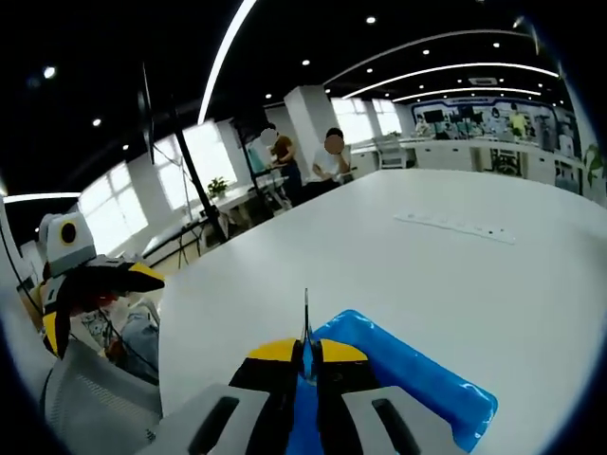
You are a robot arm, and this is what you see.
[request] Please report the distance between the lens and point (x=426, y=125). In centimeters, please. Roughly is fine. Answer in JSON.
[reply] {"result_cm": 376}
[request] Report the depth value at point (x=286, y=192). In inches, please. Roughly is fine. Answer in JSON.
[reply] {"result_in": 91}
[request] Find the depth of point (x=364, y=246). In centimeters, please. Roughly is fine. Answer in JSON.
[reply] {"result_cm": 38}
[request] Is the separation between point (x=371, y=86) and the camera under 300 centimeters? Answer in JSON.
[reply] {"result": false}
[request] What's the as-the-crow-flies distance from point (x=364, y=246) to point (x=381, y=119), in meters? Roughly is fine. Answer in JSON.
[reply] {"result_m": 6.51}
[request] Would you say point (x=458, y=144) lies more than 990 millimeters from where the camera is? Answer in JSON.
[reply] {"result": true}
